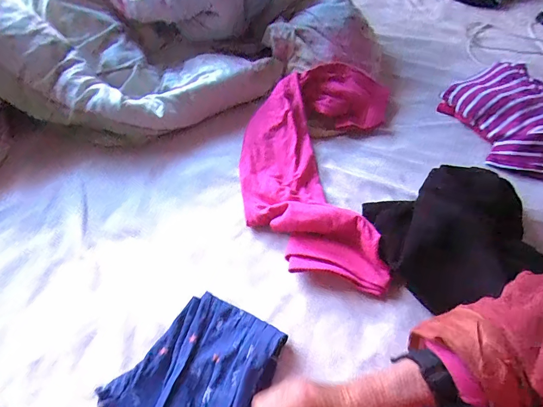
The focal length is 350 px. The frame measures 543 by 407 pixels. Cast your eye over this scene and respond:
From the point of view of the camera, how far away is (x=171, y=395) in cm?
46.8

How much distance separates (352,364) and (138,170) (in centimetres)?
55.2

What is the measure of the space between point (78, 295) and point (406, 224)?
534 mm

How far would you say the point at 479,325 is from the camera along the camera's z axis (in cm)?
33.2

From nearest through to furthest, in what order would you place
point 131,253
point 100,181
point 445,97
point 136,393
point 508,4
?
1. point 136,393
2. point 131,253
3. point 100,181
4. point 445,97
5. point 508,4

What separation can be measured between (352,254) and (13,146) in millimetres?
752

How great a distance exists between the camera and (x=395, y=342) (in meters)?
0.510

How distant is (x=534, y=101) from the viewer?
744 mm

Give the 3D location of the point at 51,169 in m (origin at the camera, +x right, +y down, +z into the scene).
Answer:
(-0.472, -0.073, 0.758)

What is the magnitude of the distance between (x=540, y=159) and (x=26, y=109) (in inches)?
41.77

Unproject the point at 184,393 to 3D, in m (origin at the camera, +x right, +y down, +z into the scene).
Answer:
(-0.116, 0.253, 0.471)

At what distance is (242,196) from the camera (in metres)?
0.675

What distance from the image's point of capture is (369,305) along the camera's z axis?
54.0 centimetres

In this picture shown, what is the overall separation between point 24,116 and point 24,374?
543mm

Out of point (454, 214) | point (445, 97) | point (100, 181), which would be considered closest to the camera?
point (454, 214)

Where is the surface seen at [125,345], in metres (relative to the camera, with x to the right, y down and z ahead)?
(-0.217, 0.212, 0.526)

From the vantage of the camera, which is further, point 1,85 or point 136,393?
point 1,85

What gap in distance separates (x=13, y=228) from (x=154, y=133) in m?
0.319

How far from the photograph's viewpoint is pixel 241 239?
0.642 metres

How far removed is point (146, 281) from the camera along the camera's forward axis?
23.48 inches

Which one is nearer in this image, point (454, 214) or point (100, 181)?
point (454, 214)

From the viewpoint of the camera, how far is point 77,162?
30.11 inches

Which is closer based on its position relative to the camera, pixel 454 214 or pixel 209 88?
pixel 454 214
